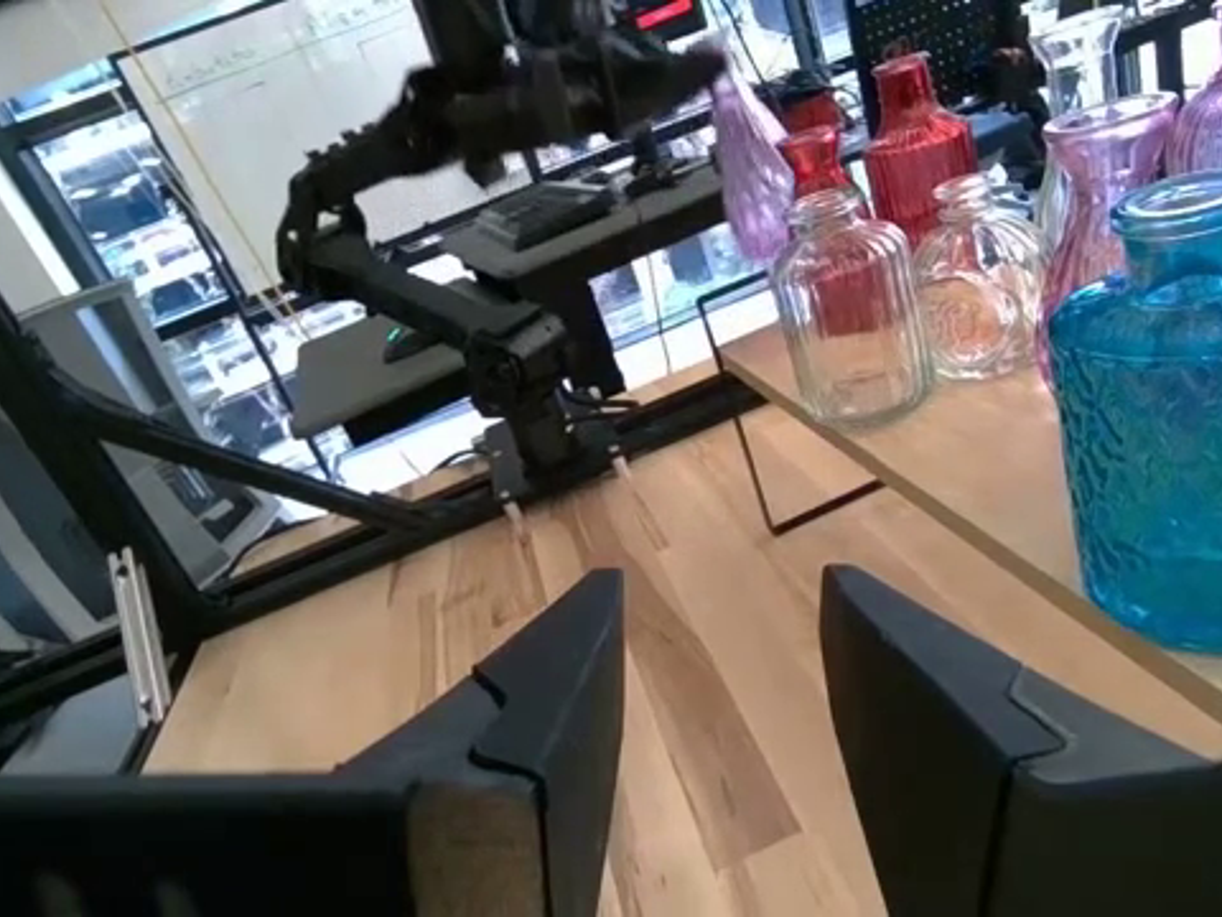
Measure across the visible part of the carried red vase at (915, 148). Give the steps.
True span: about 5.5 cm
Edge pixels: (866, 159), (971, 136)
Apparent span = sqrt((971 - 866)^2 + (159 - 136)^2) = 107 px
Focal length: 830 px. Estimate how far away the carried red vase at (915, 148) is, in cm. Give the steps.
Distance = focal length * true span / apparent span = 830 * 5.5 / 107 = 42.7 cm
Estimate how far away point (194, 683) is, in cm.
67.9
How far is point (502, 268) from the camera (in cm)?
112.7
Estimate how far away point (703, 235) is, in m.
1.177
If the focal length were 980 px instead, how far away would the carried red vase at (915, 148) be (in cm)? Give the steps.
Distance = focal length * true span / apparent span = 980 * 5.5 / 107 = 50.4 cm
